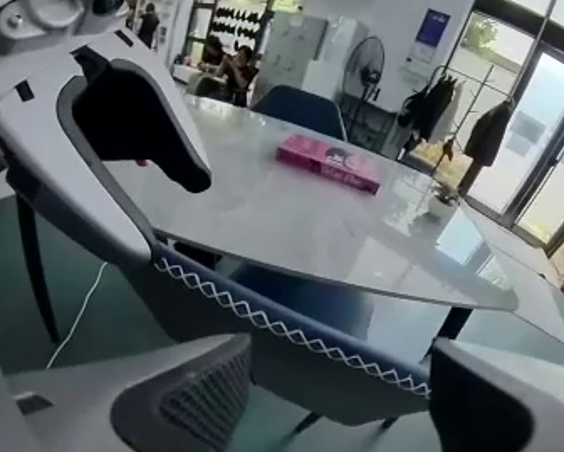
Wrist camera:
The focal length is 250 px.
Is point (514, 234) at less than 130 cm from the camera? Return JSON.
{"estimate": false}
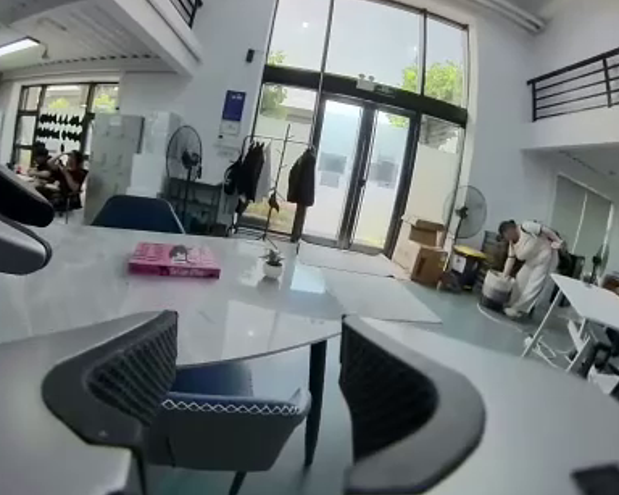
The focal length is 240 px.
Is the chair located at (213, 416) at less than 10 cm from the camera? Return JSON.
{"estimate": false}
